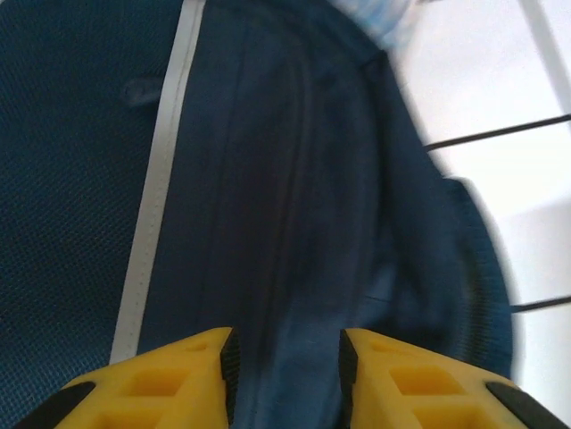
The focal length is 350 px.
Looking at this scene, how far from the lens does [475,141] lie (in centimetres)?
20.9

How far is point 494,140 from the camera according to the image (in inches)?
8.21

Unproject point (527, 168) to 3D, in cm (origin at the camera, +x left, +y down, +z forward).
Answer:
(-14.2, -2.8, 20.4)

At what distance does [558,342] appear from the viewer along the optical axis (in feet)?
0.610

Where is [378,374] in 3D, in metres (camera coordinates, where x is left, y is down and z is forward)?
(-0.018, 0.030, 0.067)

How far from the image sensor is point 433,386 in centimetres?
7.1

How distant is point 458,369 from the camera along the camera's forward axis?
0.226ft

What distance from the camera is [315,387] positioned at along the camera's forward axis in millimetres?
141

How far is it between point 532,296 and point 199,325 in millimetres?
177

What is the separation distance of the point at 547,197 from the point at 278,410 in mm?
186

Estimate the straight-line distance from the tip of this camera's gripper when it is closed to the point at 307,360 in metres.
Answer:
0.053

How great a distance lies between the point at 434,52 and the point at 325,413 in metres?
0.215

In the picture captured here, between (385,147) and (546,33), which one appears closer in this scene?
(385,147)

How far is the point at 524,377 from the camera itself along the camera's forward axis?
0.184 m

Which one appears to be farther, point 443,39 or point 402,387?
point 443,39

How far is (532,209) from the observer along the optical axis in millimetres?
199

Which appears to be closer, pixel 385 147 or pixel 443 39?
pixel 385 147

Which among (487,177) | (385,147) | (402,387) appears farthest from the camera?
(487,177)

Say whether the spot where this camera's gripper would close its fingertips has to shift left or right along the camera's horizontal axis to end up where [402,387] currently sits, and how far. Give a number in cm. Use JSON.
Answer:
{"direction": "right", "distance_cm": 2.2}

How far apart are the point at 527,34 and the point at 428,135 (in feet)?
0.302

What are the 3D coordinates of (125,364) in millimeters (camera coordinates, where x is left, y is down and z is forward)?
(32, 30, 70)

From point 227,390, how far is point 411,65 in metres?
0.216

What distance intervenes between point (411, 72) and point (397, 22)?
0.037 meters

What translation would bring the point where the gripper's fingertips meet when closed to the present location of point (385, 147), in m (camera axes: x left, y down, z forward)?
(-0.045, -0.065, 0.066)

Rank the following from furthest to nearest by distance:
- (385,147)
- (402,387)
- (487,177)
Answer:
1. (487,177)
2. (385,147)
3. (402,387)

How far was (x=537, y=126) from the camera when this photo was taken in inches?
8.19

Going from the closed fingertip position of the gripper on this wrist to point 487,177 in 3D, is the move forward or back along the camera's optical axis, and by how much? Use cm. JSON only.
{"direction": "forward", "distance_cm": 11.1}
